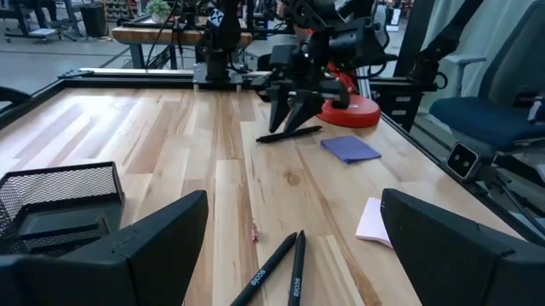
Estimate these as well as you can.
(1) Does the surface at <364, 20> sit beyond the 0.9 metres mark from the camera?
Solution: no
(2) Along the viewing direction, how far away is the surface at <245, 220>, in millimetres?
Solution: 325 millimetres
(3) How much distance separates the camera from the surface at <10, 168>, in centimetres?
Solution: 38.1 centimetres
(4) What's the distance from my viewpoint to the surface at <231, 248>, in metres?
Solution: 0.289 metres
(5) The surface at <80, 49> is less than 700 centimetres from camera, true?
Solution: yes
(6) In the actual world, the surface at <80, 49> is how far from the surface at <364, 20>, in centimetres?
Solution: 511.4 centimetres
